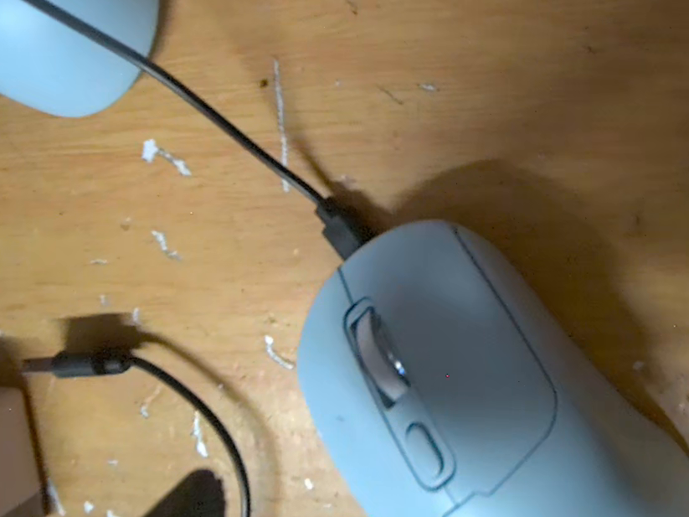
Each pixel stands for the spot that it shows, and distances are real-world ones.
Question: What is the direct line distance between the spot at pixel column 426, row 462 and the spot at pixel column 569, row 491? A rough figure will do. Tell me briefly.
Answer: My estimate is 28 millimeters.

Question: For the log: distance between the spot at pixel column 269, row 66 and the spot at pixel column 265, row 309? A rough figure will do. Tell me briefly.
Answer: Roughly 62 millimeters.

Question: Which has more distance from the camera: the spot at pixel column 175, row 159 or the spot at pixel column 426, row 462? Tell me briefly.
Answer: Farther: the spot at pixel column 175, row 159

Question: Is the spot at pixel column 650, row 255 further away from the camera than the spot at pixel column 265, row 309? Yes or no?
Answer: No

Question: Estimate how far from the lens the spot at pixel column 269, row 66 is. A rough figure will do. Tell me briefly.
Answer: 148 millimeters.

